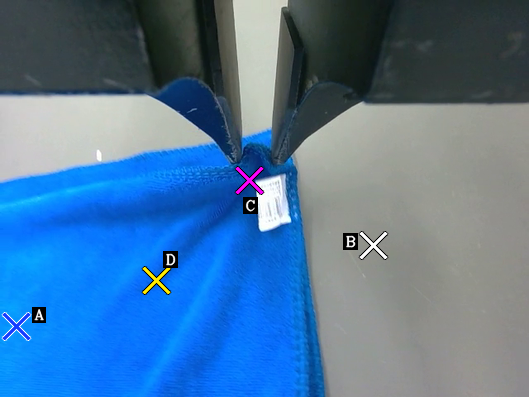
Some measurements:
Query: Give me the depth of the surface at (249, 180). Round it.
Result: It's about 18 centimeters away.
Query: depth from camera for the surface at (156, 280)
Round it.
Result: Looks like 17 centimeters.
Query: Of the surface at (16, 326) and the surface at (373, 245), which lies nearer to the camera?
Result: The surface at (373, 245) is closest.
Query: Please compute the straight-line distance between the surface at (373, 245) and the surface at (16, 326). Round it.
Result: My estimate is 20 centimeters.
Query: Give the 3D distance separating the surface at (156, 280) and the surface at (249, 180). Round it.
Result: About 7 centimeters.
